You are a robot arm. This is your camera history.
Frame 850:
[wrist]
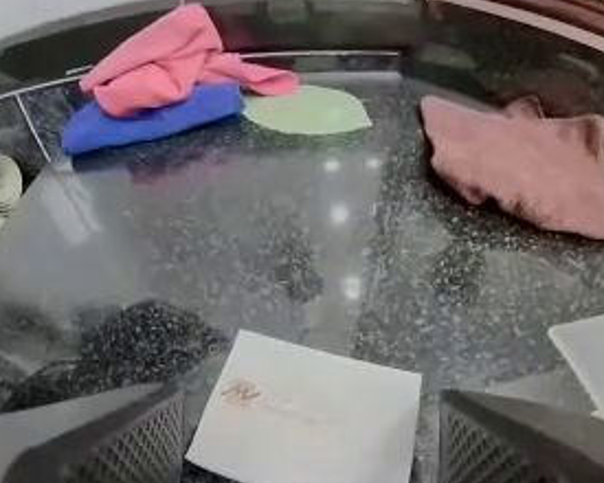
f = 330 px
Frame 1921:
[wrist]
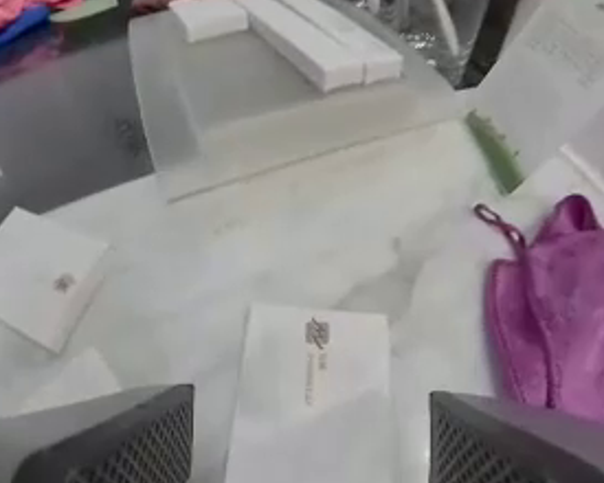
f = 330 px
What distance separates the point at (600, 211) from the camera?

7.6 inches

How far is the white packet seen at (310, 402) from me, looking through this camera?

4.8 inches

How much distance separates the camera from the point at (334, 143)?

7.0 inches

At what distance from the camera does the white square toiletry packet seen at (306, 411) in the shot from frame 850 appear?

4.3 inches

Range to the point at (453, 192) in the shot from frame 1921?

7.8 inches

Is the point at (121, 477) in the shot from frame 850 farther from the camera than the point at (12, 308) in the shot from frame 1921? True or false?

false

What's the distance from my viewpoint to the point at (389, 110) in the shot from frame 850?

11.2 inches

